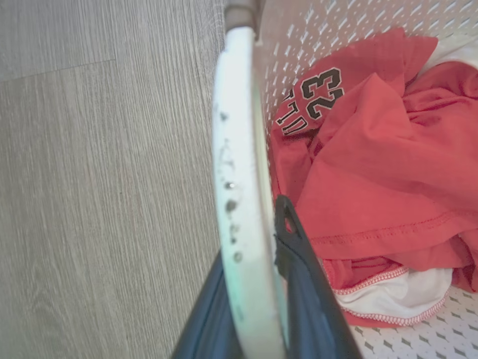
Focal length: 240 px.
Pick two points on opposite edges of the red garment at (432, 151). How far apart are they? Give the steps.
Actual size: about 18.0 cm
Edge pixels: (362, 280), (477, 71)
Size in pixels = sqrt((477 - 362)^2 + (280 - 71)^2) = 239 px
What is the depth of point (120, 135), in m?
0.235
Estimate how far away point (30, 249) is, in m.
0.229
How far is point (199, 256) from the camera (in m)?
0.236
